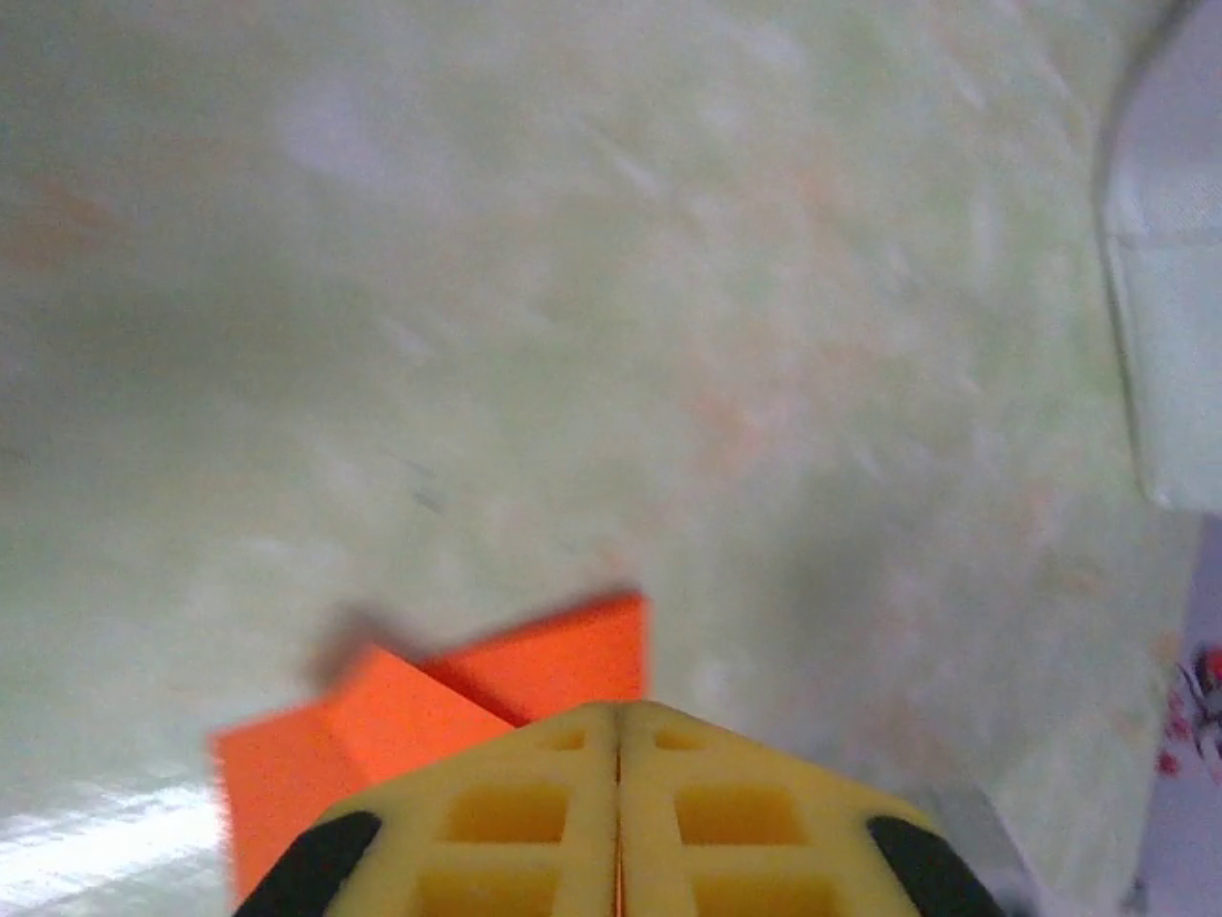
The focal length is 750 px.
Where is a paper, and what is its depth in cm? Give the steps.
Pixel: (556, 660)
Edges: (223, 817), (644, 604)
Size in pixels = sqrt((644 - 223)**2 + (817 - 604)**2) = 472 px
Real size ~ 9.8 cm
Distance from the camera = focal length * real size / size in pixels = 750 * 9.8 / 472 = 15.6 cm
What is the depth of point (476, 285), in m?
0.15
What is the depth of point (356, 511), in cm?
13.9
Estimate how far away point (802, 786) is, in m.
0.07
